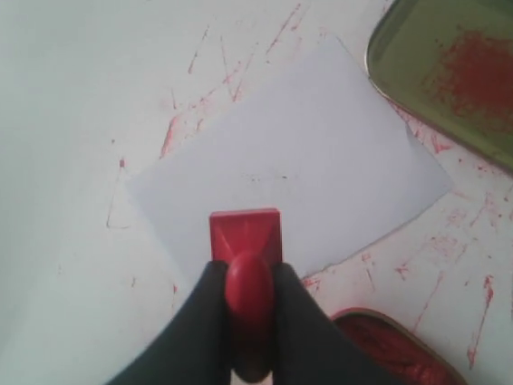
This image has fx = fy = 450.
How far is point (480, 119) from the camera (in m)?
0.235
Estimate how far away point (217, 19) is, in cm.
26.8
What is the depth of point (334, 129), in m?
0.247
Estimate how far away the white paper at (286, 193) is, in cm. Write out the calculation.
Physical size ≈ 10.3 cm
Edges: (229, 114), (337, 263)
Size in pixels = √((337 - 229)² + (263 - 114)²) = 184 px
Distance = focal length · physical size / size in pixels = 450 · 10.3 / 184 = 25.2 cm
